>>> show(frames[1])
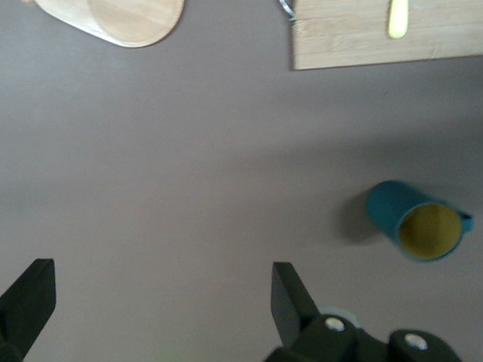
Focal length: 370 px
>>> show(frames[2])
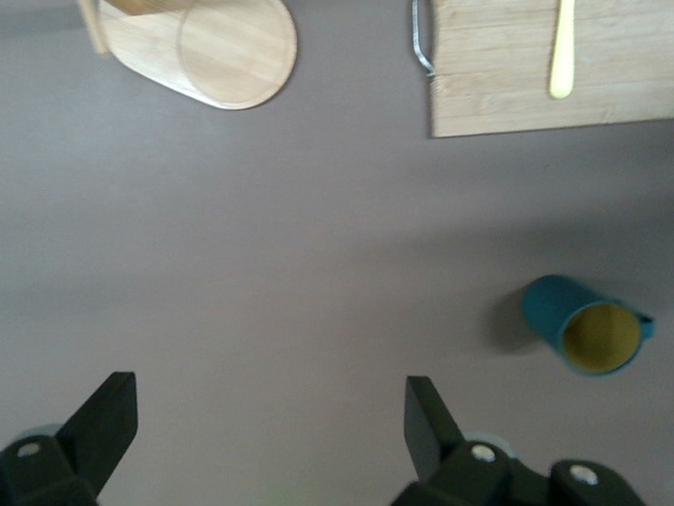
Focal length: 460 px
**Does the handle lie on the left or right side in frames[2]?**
Right

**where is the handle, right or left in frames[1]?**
Right

